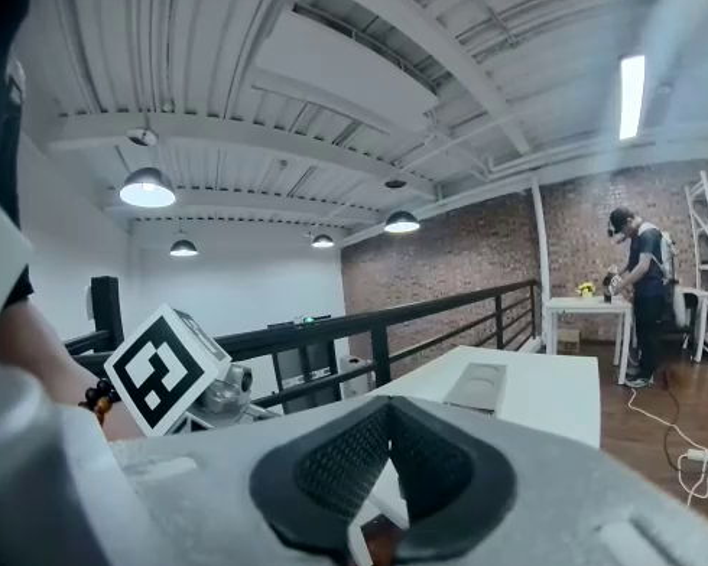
What's the camera's distance to the box located at (478, 383)? [m]
Don't guess: give "None" if it isn't shown.
0.41 m
How far off is point (474, 263) from whoever took this picture? [m]
2.99 m
